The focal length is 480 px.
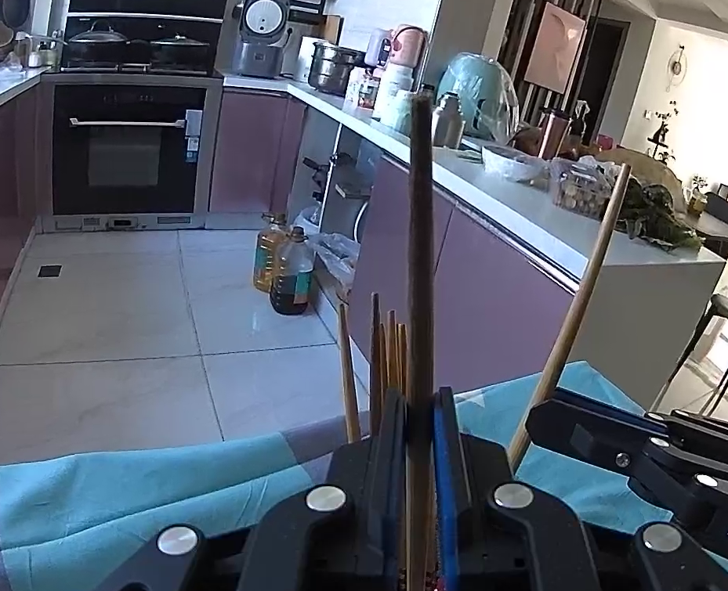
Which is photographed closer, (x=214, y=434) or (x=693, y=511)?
(x=693, y=511)

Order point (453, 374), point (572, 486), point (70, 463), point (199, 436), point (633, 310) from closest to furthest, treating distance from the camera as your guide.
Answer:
point (70, 463) → point (572, 486) → point (633, 310) → point (453, 374) → point (199, 436)

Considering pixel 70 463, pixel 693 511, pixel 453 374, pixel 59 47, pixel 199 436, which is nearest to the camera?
pixel 693 511

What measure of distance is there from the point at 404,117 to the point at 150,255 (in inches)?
52.08

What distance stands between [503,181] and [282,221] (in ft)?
3.435

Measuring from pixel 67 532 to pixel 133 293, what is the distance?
1.704 metres

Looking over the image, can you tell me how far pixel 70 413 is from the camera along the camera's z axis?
1.207m

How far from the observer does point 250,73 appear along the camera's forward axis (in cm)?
215.3

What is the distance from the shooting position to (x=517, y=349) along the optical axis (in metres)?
0.931

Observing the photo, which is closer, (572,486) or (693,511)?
(693,511)

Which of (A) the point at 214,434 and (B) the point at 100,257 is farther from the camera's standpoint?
(B) the point at 100,257

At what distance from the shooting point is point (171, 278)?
1.951 metres

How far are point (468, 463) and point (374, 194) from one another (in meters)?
1.424

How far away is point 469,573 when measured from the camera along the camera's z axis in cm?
6.6

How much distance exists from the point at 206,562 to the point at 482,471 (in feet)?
0.182

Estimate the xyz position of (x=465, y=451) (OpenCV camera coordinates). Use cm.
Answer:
(2.1, 3.3, 9.6)

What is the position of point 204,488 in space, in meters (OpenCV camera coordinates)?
(-0.123, 0.146, 0.333)

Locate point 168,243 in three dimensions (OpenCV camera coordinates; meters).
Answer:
(-0.954, -0.247, 2.210)

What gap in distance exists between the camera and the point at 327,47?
6.367ft

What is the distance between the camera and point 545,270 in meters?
0.849

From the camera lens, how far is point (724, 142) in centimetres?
381.0

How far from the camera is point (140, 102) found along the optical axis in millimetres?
1935

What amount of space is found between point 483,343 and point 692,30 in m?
4.467
